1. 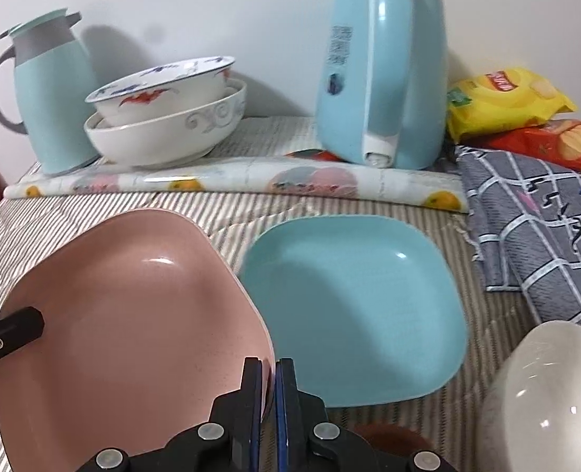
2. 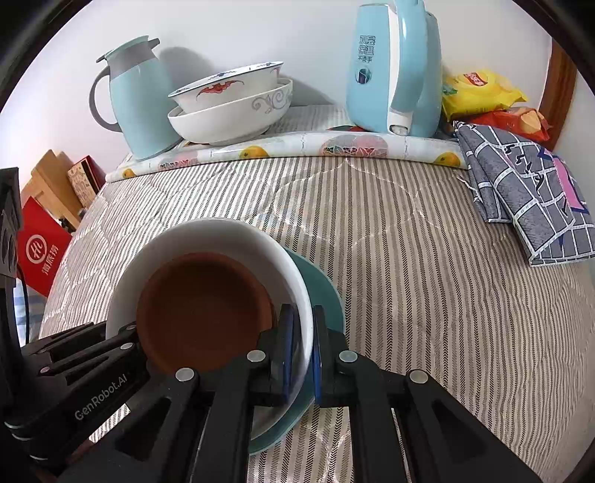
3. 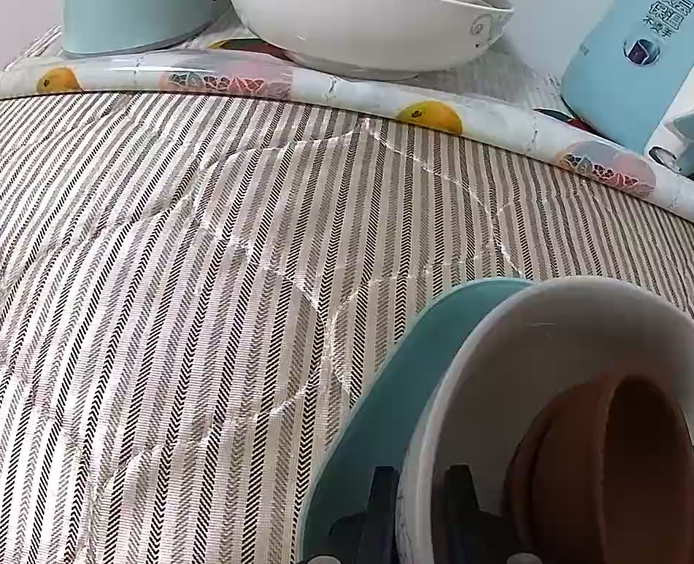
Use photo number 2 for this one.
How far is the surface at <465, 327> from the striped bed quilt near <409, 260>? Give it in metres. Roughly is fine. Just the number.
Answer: 0.08
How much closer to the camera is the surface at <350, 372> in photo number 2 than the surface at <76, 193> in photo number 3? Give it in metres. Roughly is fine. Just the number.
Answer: 0.13
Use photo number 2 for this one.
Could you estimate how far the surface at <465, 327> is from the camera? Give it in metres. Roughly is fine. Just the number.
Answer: 0.14
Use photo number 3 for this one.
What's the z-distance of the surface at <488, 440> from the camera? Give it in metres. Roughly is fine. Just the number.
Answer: 0.11
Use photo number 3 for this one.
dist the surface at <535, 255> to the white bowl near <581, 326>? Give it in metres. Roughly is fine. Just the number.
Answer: 0.11
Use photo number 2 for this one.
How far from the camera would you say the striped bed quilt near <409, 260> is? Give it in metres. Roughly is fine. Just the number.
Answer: 0.18
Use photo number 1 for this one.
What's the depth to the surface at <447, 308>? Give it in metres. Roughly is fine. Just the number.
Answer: 0.19
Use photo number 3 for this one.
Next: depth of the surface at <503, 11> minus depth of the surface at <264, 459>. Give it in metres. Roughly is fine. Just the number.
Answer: 0.08
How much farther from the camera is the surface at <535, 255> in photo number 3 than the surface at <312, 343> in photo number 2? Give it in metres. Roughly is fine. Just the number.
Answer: 0.13
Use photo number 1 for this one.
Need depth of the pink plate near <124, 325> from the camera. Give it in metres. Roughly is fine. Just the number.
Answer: 0.15
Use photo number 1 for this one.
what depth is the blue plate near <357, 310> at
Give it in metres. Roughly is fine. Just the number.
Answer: 0.21
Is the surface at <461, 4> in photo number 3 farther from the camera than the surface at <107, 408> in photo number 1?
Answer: Yes
